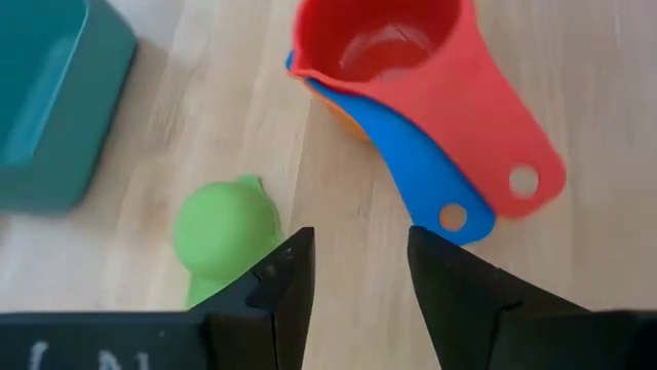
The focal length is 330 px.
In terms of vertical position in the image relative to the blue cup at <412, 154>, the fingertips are further down.
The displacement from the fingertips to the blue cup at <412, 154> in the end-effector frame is 1.9 centimeters right, 2.5 centimeters up and 2.2 centimeters forward.
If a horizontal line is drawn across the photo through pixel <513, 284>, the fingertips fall above it.
